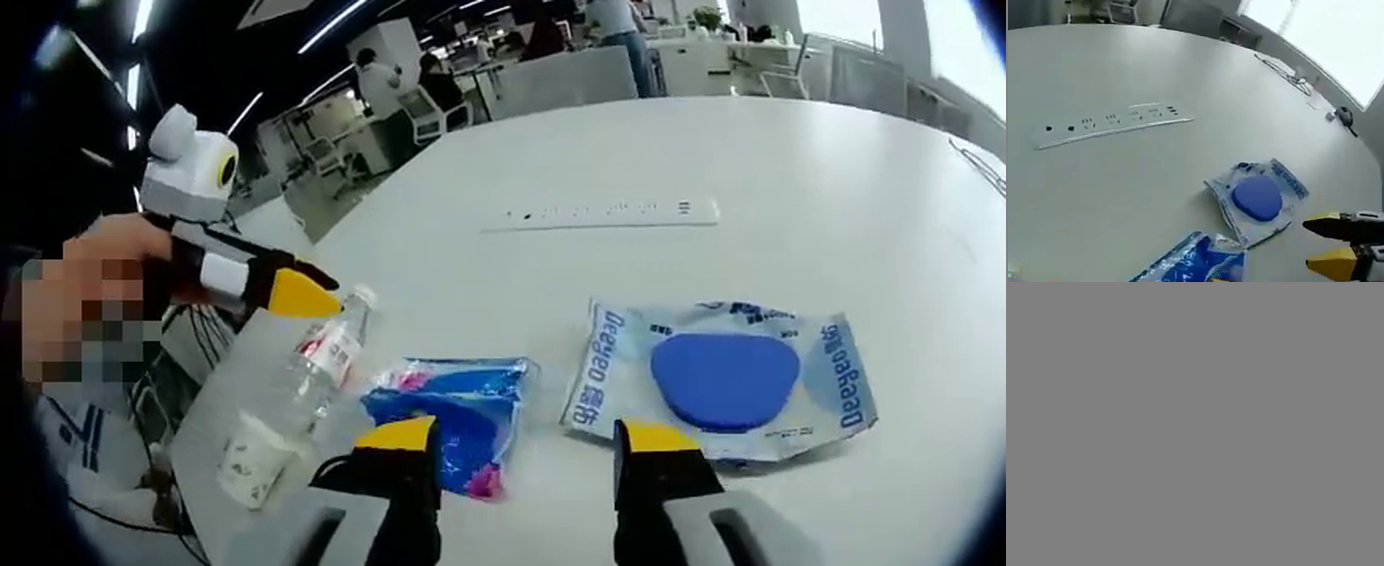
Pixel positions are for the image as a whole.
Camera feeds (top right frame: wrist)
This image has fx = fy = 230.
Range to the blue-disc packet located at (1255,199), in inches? 13.3 inches
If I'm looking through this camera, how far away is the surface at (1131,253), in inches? 8.2 inches
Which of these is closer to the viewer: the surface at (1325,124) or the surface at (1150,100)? the surface at (1150,100)
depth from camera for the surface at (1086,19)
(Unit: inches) 126.9 inches
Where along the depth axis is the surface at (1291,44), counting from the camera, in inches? 84.8 inches
